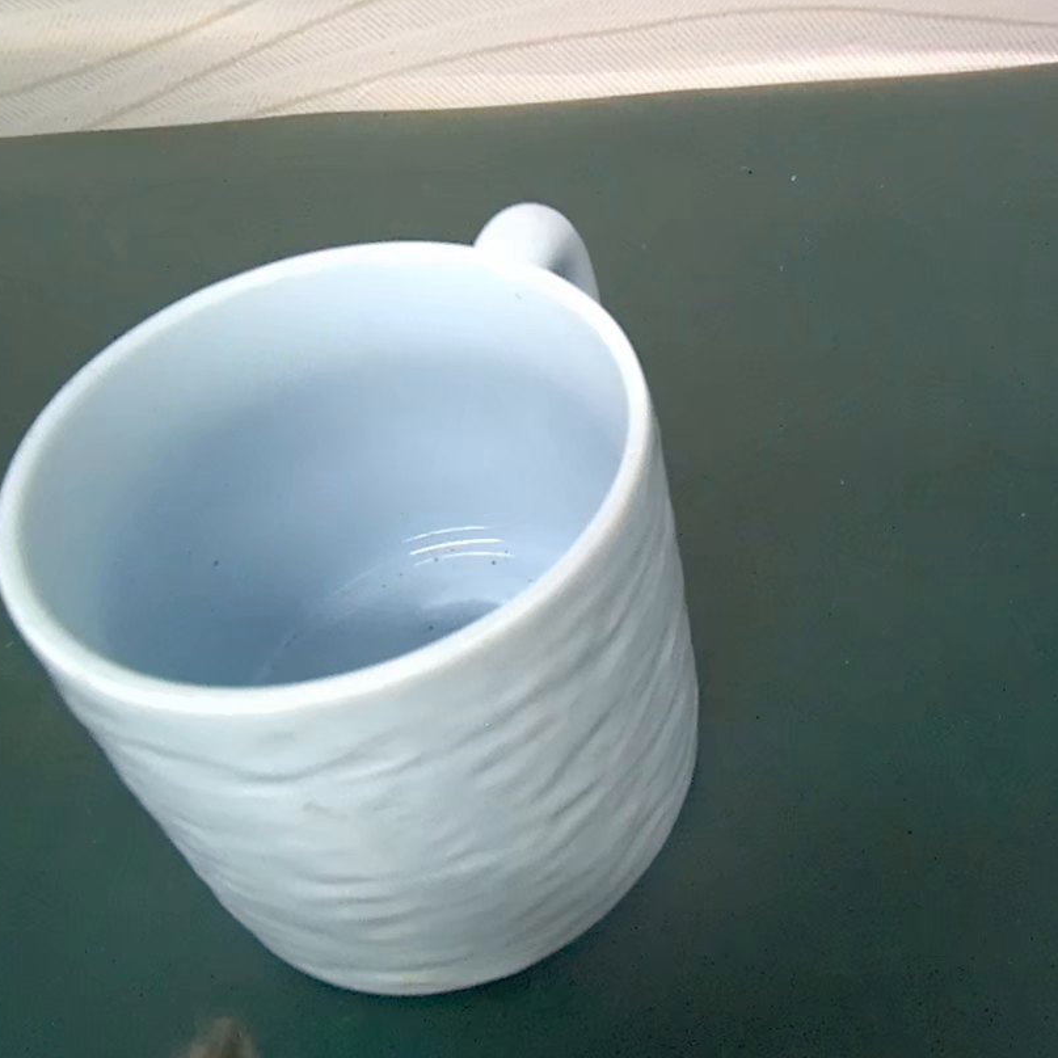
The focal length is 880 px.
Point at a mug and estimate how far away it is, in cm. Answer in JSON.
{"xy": [458, 810], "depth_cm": 13.3}
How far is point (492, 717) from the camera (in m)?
0.124
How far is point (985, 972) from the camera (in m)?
0.171
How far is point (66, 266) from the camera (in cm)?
32.1
